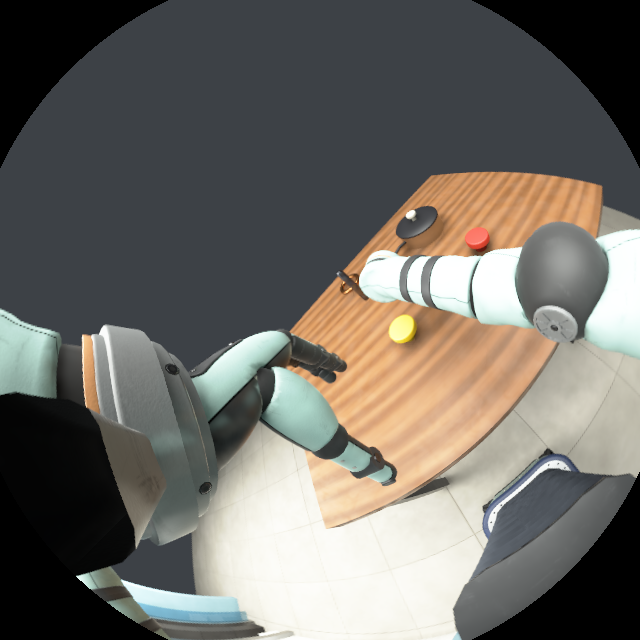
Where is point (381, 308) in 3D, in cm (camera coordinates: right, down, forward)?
(17.6, -3.3, 59.4)

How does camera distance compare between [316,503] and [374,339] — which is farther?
[316,503]

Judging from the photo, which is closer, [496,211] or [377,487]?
[377,487]

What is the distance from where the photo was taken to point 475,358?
0.314 meters

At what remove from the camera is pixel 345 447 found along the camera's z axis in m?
0.081

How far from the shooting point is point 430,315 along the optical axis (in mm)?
448

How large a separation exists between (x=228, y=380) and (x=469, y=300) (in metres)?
0.216

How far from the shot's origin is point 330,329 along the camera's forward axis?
0.735m

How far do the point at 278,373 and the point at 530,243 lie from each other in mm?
186

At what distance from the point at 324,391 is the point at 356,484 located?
28.3 cm

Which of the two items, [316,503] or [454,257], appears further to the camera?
[316,503]

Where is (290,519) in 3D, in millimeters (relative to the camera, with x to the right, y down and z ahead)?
(-237, 1600, 1169)

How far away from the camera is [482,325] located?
1.086 ft

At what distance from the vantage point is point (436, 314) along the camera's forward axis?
435 millimetres

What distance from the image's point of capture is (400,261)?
278 millimetres

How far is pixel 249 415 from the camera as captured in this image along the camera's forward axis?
6.1 cm

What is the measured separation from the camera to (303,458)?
151.5 cm

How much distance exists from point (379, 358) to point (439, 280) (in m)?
0.325

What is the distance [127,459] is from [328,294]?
0.890 metres

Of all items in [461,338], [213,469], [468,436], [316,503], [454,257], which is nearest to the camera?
[213,469]

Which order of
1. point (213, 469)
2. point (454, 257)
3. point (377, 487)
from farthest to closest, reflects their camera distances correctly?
point (377, 487) → point (454, 257) → point (213, 469)

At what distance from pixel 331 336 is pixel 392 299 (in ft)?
1.240

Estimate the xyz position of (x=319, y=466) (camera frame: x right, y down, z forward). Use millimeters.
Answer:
(-1, 356, 434)
